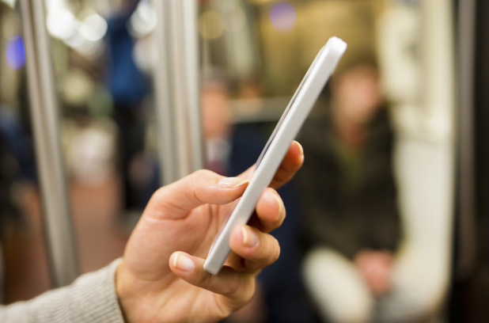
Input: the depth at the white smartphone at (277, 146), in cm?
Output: 26.1 centimeters.
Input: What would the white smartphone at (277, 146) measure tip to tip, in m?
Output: It comes to about 0.133 meters.
